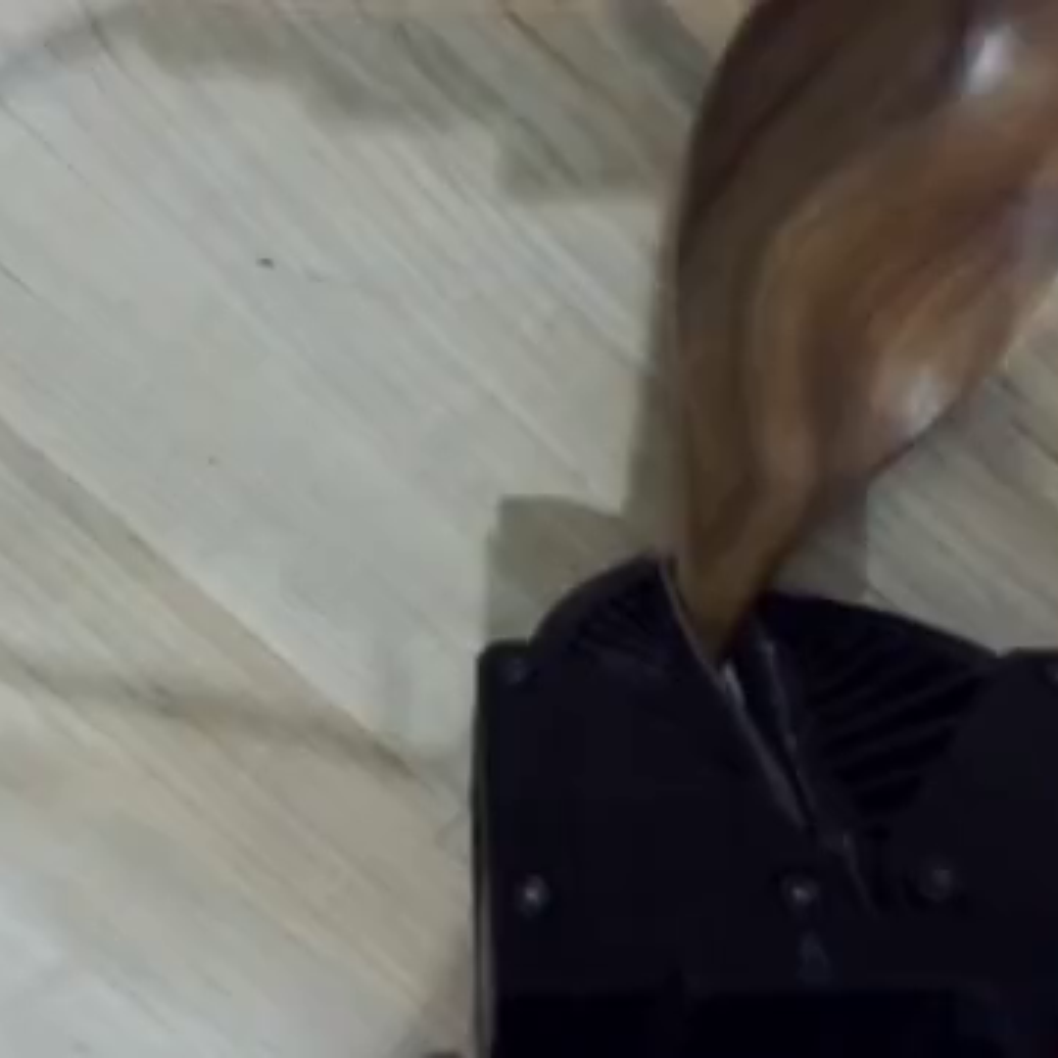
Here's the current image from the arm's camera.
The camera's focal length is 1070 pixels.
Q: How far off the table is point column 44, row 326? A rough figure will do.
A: It's 0 millimetres up.
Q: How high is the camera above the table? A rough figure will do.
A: It's 201 millimetres up.
